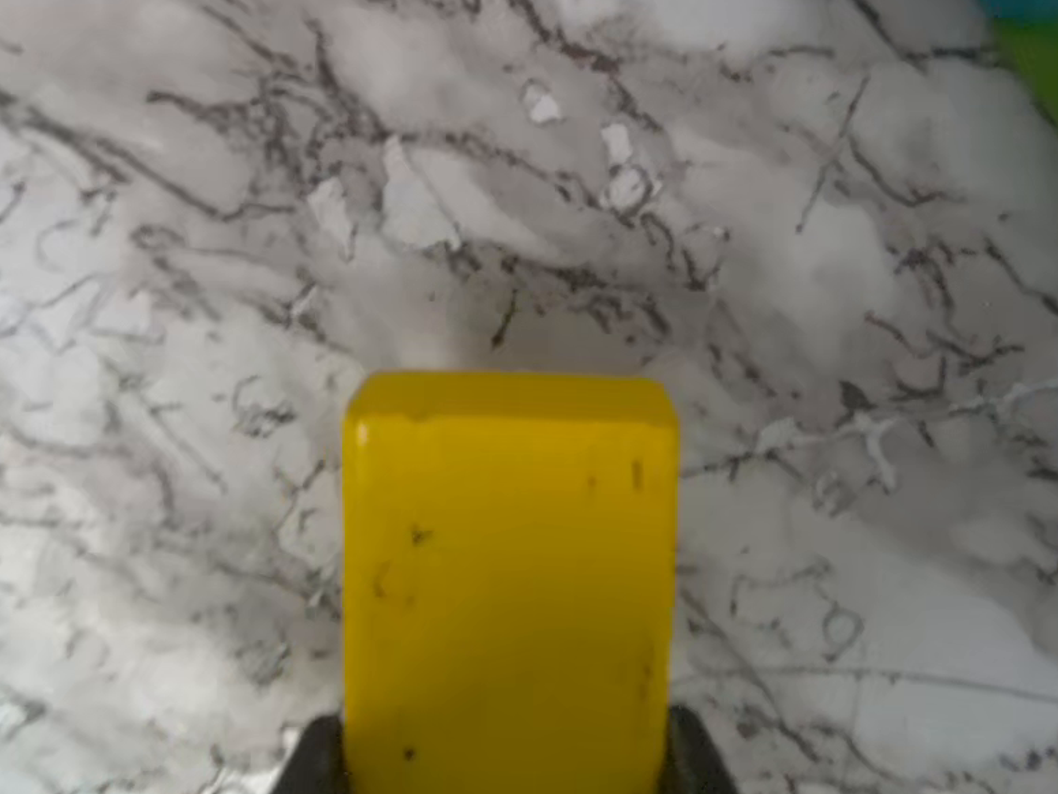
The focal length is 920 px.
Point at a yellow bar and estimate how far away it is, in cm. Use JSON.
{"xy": [510, 480], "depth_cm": 7.5}
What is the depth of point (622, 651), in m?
0.078
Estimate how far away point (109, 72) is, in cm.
10.0
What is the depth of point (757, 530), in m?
0.117
